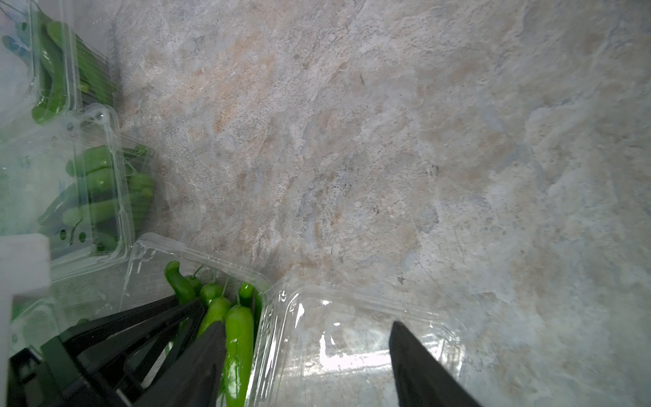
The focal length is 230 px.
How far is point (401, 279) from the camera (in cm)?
18.1
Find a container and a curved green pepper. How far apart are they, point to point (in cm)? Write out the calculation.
Container: at (64, 201), depth: about 18.5 cm
Curved green pepper: at (181, 286), depth: about 20.4 cm
Offset across the image: about 11.0 cm
Depth offset = 20.4 - 18.5 = 1.9 cm
Straight-line distance = sqrt(offset across the image^2 + depth offset^2) = sqrt(11.0^2 + 1.9^2) = 11.2 cm
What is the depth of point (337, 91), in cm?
20.3
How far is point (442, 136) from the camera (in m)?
0.178
